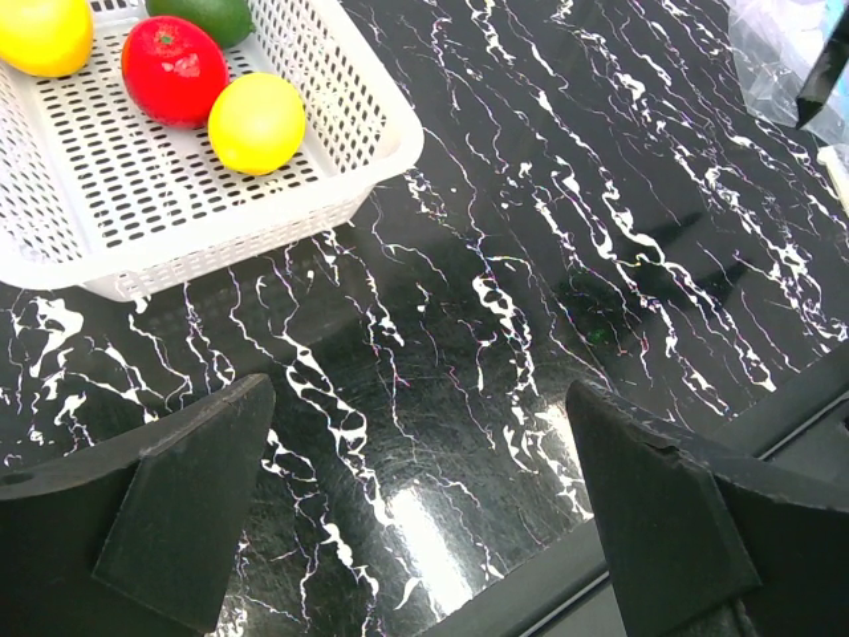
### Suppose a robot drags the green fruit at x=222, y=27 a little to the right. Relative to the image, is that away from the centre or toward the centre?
Toward the centre.

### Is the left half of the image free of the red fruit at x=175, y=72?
No.

